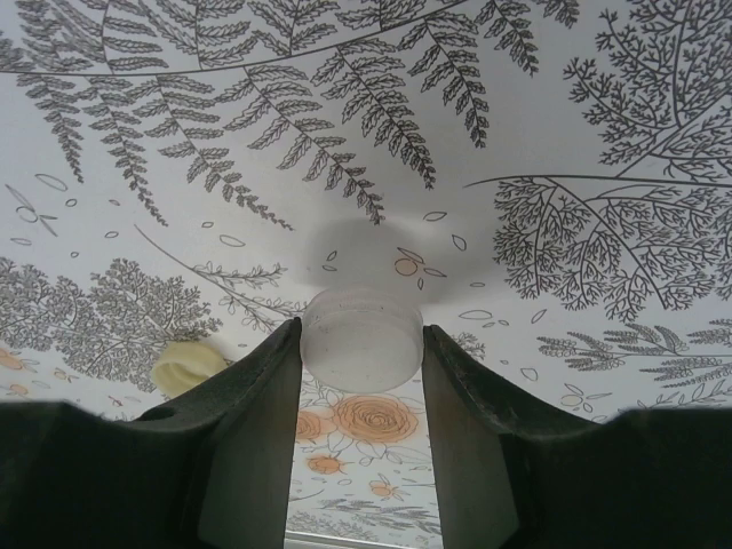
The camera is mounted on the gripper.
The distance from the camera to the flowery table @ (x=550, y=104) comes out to 11 centimetres.
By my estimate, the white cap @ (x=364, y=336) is 13 centimetres from the camera.
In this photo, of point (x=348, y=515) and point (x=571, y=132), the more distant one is point (x=348, y=515).
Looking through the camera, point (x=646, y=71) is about 10 centimetres away.
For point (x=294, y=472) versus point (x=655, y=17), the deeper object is point (x=294, y=472).
